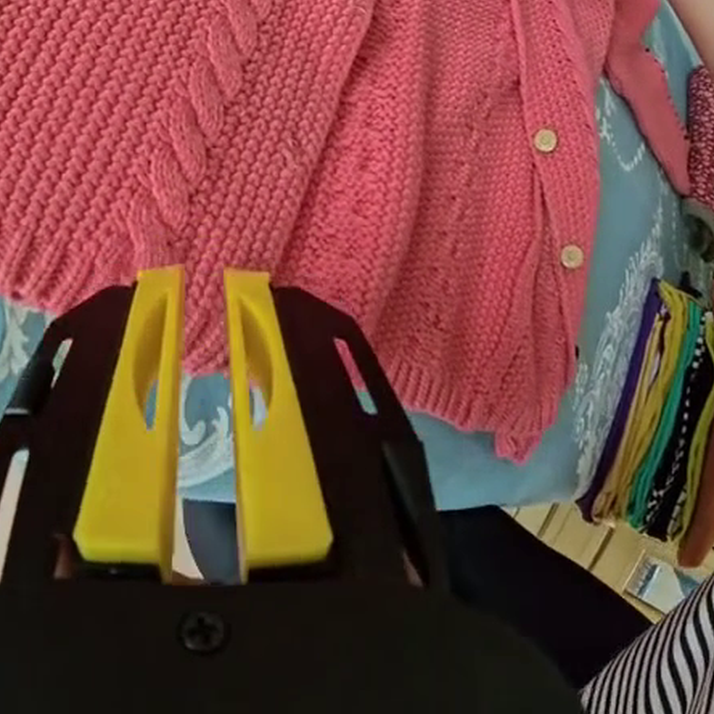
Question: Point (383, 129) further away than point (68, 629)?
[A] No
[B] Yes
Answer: [B] Yes

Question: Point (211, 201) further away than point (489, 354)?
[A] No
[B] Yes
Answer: [A] No

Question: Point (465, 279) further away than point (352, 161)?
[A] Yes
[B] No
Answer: [A] Yes

